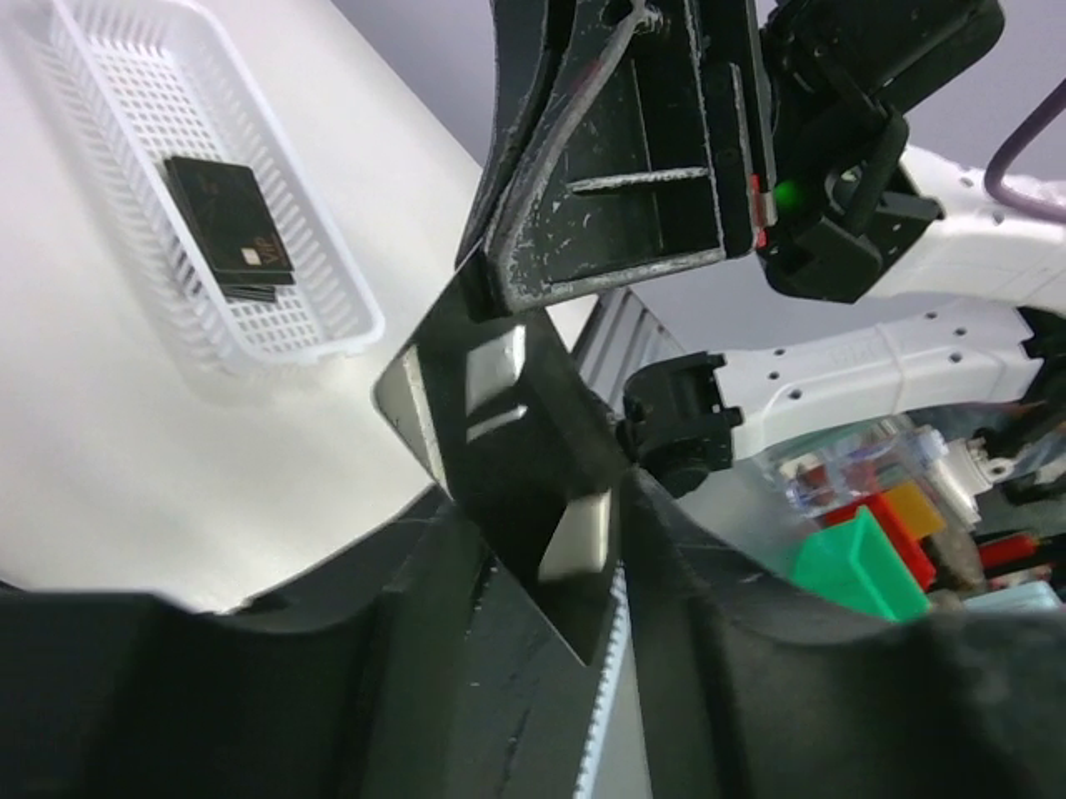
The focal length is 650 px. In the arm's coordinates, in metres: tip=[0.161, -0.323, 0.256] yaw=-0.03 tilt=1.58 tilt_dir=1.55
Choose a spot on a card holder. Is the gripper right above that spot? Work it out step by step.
Card holder: at (502, 418)
Spot straight below the gripper: (545, 484)
Error right in the picture: about -0.024 m
Error up in the picture: about -0.003 m
Picture right, in the arm's axes = (cos(yaw), sin(yaw)) = (cos(-0.03), sin(-0.03)) = (1.000, -0.030)
Picture up, in the arm's axes = (-sin(yaw), cos(yaw)) = (0.030, 1.000)
Move = error right * picture right + error up * picture up = -0.024 * (1.000, -0.030) + (-0.003) * (0.030, 1.000) = (-0.024, -0.002) m
Goal = tip + move = (0.161, -0.323) + (-0.024, -0.002) = (0.137, -0.325) m
Distance to move = sqrt((-0.024)^2 + (-0.002)^2) = 0.024 m
Lined up (within 0.02 m)? 0.024 >= 0.02, so no
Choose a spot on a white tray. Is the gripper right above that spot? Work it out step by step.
White tray: at (325, 325)
Spot straight below the gripper: (545, 484)
Error right in the picture: about 0.000 m
Error up in the picture: about 0.239 m
Picture right, in the arm's axes = (cos(yaw), sin(yaw)) = (cos(-0.03), sin(-0.03)) = (1.000, -0.030)
Picture up, in the arm's axes = (-sin(yaw), cos(yaw)) = (0.030, 1.000)
Move = error right * picture right + error up * picture up = 0.000 * (1.000, -0.030) + 0.239 * (0.030, 1.000) = (0.007, 0.239) m
Goal = tip + move = (0.161, -0.323) + (0.007, 0.239) = (0.168, -0.084) m
Distance to move = sqrt(0.007^2 + 0.239^2) = 0.239 m
Lined up (within 0.02 m)? 0.239 >= 0.02, so no
